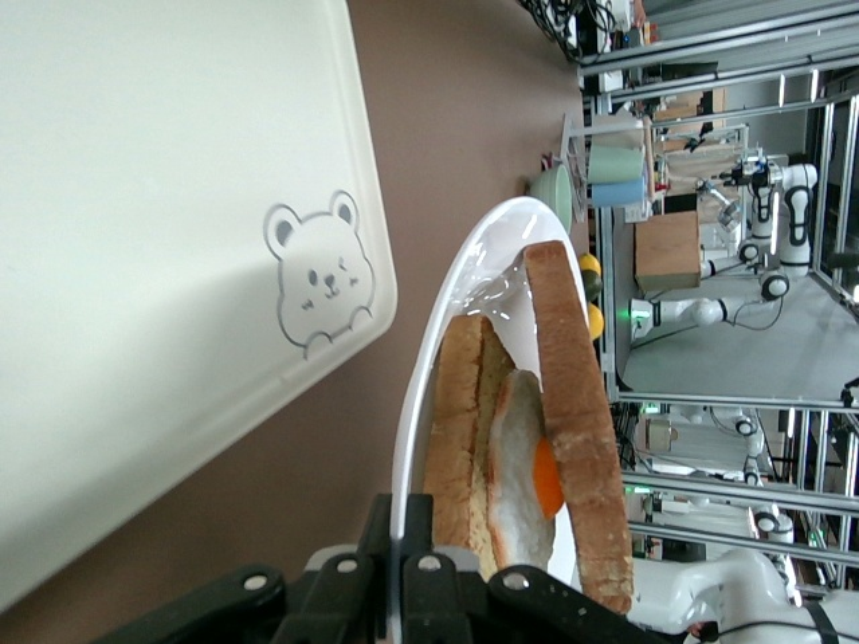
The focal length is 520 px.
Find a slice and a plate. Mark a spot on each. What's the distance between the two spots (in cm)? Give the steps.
Slice: at (580, 430), depth: about 16.7 cm
Plate: at (485, 282), depth: about 21.8 cm
Difference across the image: about 5.8 cm
Depth difference = 21.8 - 16.7 = 5.1 cm
Total distance = sqrt(difference across the image^2 + depth difference^2) = sqrt(5.8^2 + 5.1^2) = 7.7 cm
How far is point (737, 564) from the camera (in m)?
0.88
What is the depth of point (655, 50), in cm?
121.6
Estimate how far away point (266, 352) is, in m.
0.31
